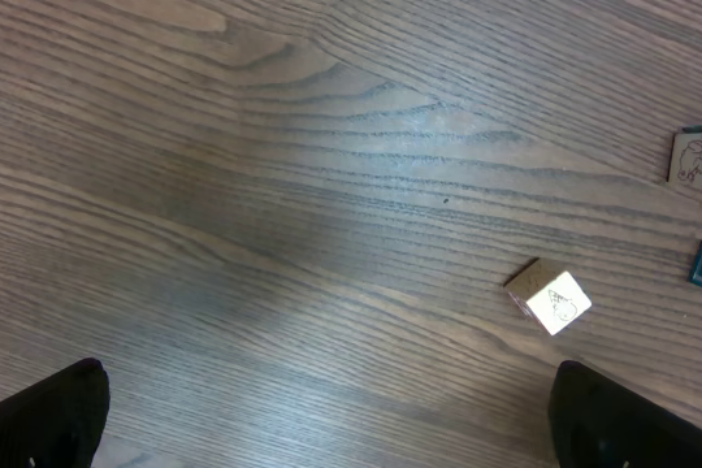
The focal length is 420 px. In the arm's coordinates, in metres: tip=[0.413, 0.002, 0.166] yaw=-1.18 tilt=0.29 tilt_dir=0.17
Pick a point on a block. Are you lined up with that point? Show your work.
Block: at (547, 294)
Where the gripper would land: (303, 241)
Gap right in the image ≈ 0.144 m
Gap up in the image ≈ -0.027 m
Image right, in the arm's axes = (cos(yaw), sin(yaw)) = (cos(-1.18), sin(-1.18)) = (0.381, -0.925)
Image up, in the arm's axes = (-sin(yaw), cos(yaw)) = (0.925, 0.381)
Move = gap right × image right + gap up × image up = 0.144 × (0.381, -0.925) + (-0.027) × (0.925, 0.381) = (0.030, -0.143) m
Target = tip + move = (0.413, 0.002) + (0.030, -0.143) = (0.443, -0.141) m
Distance to move = √(0.030² + (-0.143)²) = 0.146 m
Lined up (within 0.02 m)? 0.146 ≥ 0.02, so no
